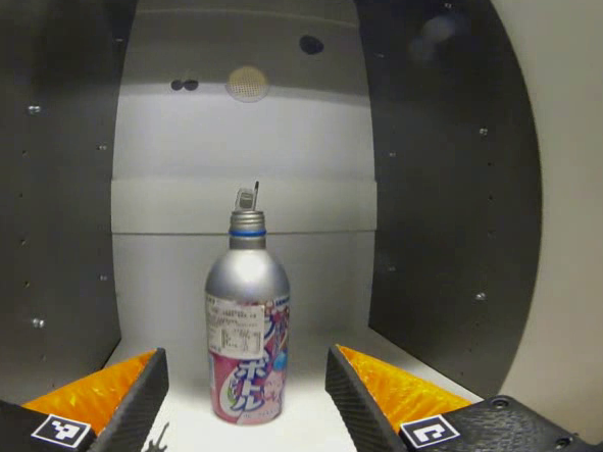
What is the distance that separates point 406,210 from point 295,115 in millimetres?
191

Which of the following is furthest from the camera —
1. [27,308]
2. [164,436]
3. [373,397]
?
[164,436]

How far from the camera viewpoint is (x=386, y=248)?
40.5 cm

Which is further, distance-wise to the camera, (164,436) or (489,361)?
(489,361)

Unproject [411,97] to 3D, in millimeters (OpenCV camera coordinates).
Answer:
(132, -164, 334)

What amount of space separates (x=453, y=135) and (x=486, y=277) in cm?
15.0

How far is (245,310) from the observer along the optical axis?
201 mm

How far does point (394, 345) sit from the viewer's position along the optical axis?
0.379m

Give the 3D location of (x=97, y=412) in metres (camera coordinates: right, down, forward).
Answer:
(-0.064, 0.074, 0.076)

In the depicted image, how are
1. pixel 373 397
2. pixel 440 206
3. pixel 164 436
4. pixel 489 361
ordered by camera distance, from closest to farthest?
pixel 373 397, pixel 164 436, pixel 489 361, pixel 440 206

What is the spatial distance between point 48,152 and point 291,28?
0.385 metres

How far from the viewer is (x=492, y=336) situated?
0.232 metres

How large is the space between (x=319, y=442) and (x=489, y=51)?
1.239ft

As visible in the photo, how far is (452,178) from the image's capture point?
28.9 cm

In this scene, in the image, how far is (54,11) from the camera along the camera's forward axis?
0.422ft

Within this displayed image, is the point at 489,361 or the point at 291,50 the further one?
the point at 291,50

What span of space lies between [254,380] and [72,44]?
33.2cm

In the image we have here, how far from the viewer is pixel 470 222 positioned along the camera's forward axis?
267 millimetres

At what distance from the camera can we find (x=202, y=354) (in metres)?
0.344

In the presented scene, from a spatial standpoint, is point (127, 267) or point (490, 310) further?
point (127, 267)

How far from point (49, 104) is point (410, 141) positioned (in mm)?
354

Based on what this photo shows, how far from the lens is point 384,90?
385mm

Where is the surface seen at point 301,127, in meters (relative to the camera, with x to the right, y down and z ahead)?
(0.002, -0.141, 0.394)
